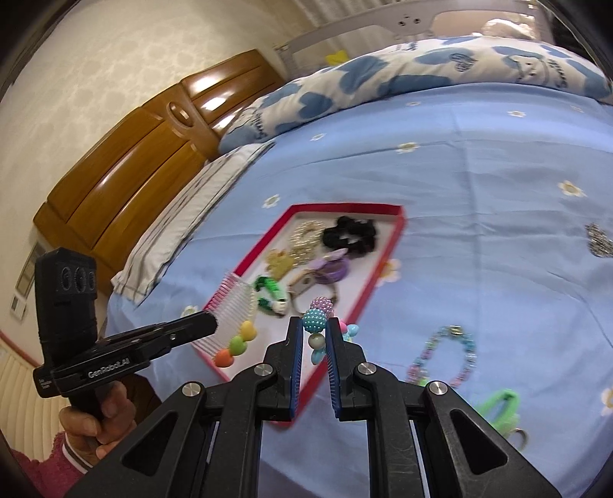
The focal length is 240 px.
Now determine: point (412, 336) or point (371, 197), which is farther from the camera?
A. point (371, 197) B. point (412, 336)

A

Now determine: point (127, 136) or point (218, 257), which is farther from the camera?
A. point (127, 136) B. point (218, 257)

A

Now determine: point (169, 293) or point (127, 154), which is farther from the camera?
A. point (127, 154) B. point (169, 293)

A

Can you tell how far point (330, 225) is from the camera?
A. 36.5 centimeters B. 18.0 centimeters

A

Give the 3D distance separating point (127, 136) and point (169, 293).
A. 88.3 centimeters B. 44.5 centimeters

A

